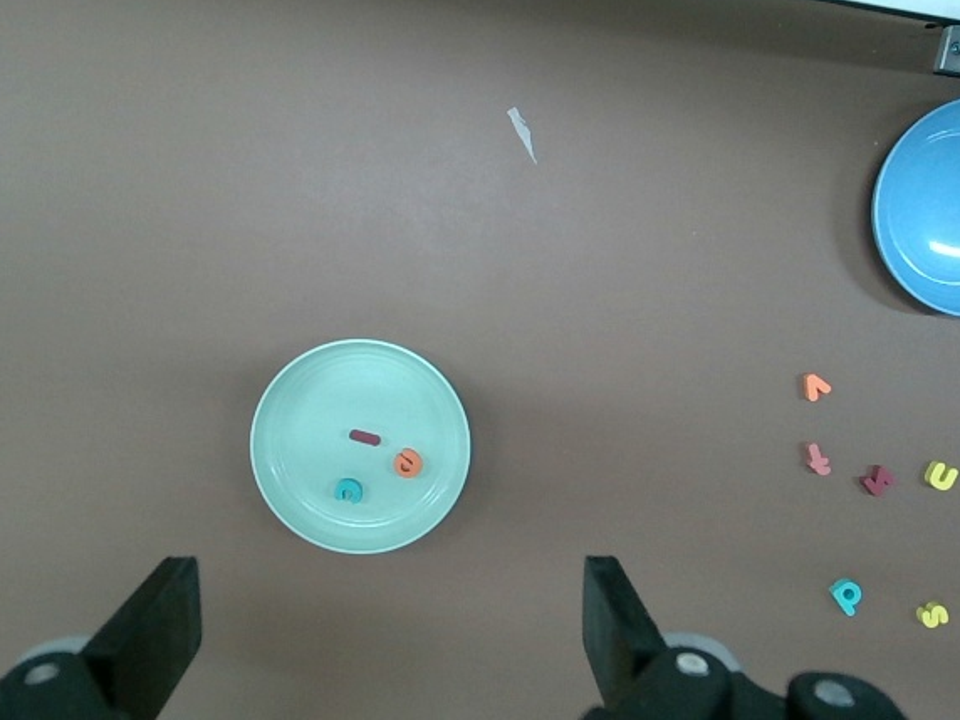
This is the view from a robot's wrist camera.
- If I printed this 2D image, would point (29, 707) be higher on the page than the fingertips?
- no
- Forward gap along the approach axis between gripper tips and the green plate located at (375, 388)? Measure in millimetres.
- around 433 mm
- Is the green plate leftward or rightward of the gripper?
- left
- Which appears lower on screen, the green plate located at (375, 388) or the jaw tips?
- the jaw tips
